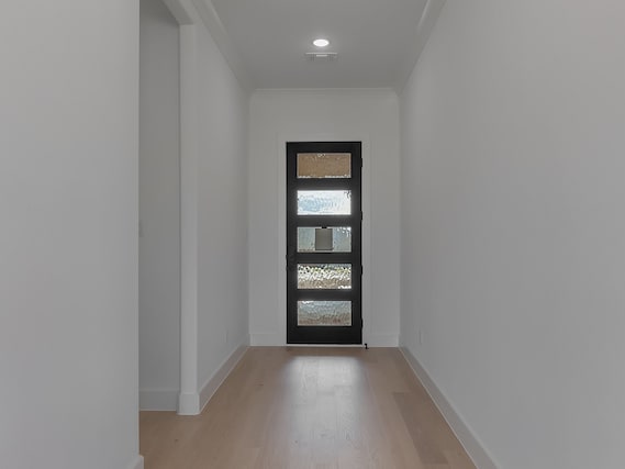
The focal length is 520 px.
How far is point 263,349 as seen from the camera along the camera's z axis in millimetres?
5332

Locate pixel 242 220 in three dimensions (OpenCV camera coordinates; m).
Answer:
(-0.70, -0.14, 5.16)

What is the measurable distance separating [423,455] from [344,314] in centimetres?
293

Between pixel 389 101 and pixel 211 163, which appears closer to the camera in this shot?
pixel 211 163

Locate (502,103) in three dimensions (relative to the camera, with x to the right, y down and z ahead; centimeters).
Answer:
(81, -56, 221)

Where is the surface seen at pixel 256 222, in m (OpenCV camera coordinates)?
(-0.60, -0.13, 5.57)

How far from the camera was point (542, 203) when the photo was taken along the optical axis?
5.83 feet

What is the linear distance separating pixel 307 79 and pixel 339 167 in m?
0.99

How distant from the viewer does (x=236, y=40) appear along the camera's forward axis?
4.14 meters

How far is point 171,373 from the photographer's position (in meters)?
3.45

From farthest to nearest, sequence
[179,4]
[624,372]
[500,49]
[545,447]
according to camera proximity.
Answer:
[179,4]
[500,49]
[545,447]
[624,372]

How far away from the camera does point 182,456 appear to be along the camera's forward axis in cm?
267

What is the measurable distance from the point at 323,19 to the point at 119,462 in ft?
10.2

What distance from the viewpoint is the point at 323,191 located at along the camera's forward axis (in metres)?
5.62

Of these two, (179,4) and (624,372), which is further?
(179,4)

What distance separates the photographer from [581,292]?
1.50 m

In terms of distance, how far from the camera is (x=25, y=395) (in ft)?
4.81

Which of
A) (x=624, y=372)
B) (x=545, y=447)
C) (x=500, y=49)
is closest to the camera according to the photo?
(x=624, y=372)

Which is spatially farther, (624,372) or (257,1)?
(257,1)

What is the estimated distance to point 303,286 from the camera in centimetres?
559

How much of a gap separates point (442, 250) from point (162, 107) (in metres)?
2.10

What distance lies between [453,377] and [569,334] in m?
1.63

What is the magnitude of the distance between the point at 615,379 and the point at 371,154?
439 centimetres
